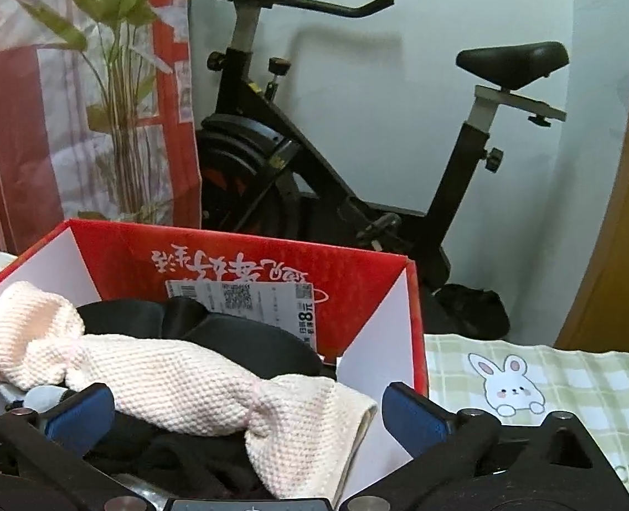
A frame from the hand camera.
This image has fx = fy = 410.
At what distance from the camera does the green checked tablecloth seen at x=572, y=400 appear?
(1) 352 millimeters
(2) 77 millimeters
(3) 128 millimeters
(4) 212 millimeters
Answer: 1
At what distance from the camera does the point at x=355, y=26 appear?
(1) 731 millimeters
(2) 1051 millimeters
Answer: 2
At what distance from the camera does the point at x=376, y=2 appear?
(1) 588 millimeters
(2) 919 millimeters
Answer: 2
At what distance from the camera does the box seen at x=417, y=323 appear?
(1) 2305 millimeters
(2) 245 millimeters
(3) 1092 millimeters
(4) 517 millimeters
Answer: 2
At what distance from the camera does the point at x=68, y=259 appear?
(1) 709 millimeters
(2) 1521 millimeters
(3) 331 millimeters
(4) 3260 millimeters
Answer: 3
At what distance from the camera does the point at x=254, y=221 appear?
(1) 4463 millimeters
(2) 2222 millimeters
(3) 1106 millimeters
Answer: 3
